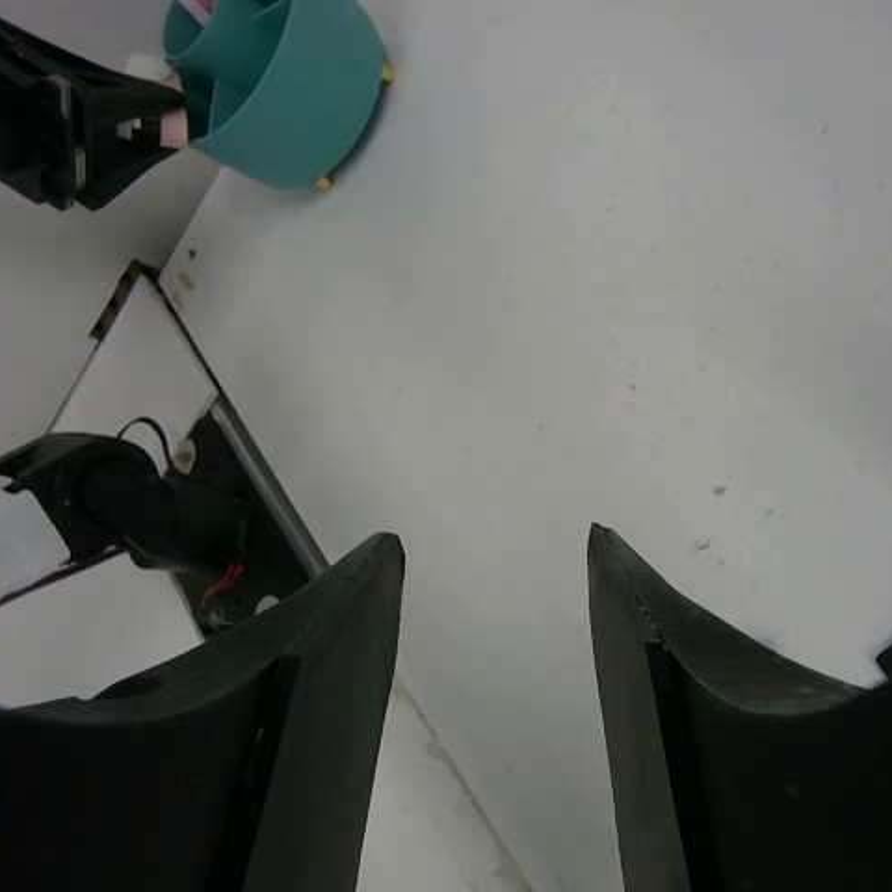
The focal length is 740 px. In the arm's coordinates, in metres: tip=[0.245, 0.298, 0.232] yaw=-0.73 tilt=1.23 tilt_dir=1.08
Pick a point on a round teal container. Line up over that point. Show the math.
Round teal container: at (279, 75)
Where the gripper would land: (782, 605)
Gap right in the image ≈ -0.239 m
Gap up in the image ≈ 0.326 m
Image right, in the arm's axes = (cos(yaw), sin(yaw)) = (cos(-0.73), sin(-0.73)) = (0.745, -0.667)
Image up, in the arm's axes = (-sin(yaw), cos(yaw)) = (0.667, 0.745)
Move = gap right × image right + gap up × image up = -0.239 × (0.745, -0.667) + 0.326 × (0.667, 0.745) = (0.039, 0.402) m
Target = tip + move = (0.245, 0.298) + (0.039, 0.402) = (0.284, 0.700) m
Length of the move = √(0.039² + 0.402²) = 0.404 m
Lined up before moving (within 0.02 m)? 0.404 ≥ 0.02, so no
